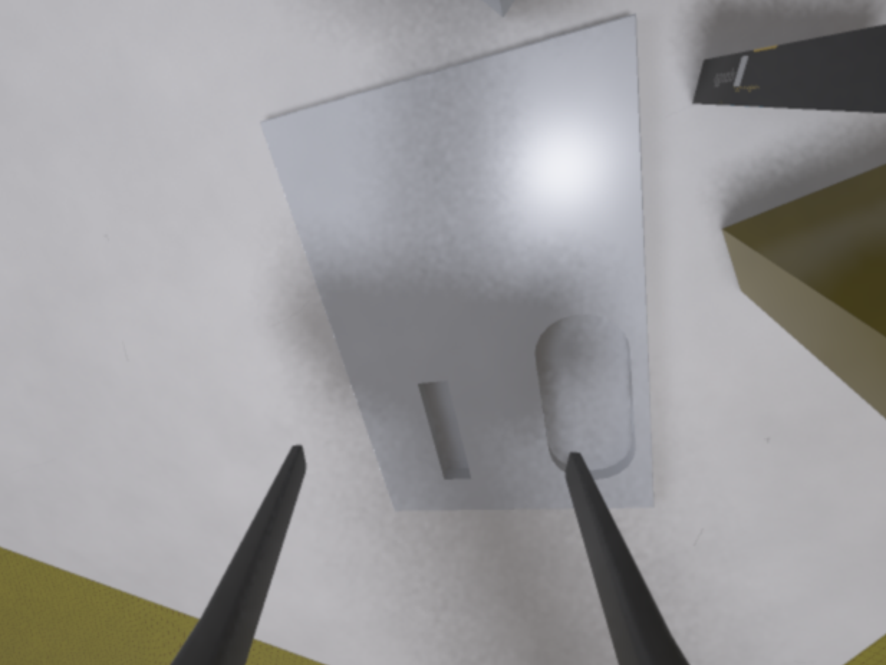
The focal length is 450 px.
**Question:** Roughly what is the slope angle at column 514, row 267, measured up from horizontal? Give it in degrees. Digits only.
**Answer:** 0

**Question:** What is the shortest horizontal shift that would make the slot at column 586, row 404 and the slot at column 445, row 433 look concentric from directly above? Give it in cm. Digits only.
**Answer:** 6.7

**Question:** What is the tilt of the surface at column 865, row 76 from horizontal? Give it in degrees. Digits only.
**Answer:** 90

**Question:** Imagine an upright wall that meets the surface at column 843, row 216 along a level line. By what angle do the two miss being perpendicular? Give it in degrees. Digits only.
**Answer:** 90

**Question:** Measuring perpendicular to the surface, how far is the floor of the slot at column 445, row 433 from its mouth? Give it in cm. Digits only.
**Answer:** 0.8

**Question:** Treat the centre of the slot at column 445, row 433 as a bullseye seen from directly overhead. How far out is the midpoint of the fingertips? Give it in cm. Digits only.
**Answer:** 5.3

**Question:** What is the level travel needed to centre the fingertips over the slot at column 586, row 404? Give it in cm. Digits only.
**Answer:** 6.2

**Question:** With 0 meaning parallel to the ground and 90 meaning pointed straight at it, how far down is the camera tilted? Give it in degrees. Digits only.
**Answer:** 61

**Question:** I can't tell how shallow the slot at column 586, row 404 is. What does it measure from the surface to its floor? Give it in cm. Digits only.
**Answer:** 0.7

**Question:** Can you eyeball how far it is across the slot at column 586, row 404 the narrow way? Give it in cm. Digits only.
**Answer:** 3.8

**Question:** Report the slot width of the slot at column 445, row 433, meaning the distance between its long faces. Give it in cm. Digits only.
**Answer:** 1.4

